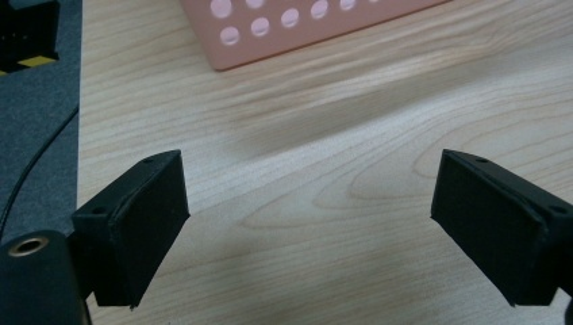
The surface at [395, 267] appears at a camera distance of 11.1cm.
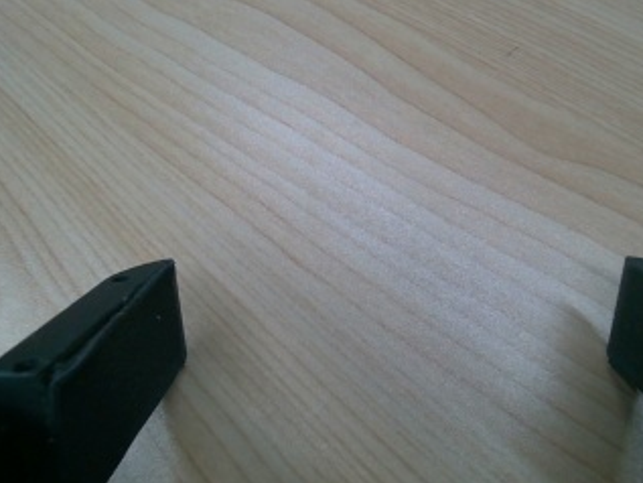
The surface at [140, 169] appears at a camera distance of 12.9cm.
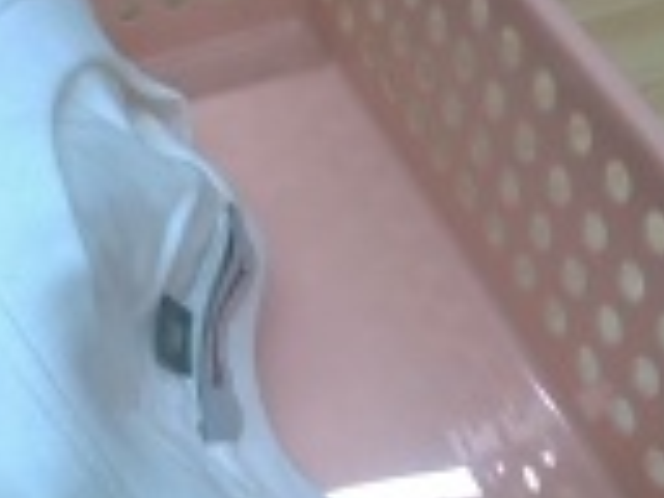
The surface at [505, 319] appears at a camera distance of 30.5cm.
